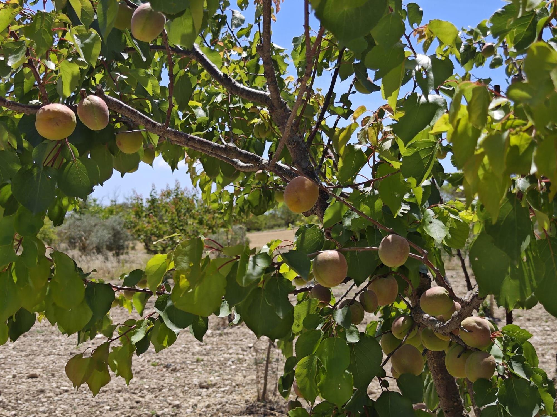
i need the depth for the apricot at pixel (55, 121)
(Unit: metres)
About 0.700 m
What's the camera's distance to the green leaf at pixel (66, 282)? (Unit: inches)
About 28.2 in
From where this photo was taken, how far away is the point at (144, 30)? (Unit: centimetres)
About 69.0 cm
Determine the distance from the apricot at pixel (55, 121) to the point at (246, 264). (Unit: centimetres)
About 27.1 cm
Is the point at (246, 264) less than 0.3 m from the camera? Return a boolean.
False
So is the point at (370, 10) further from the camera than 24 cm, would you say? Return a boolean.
True
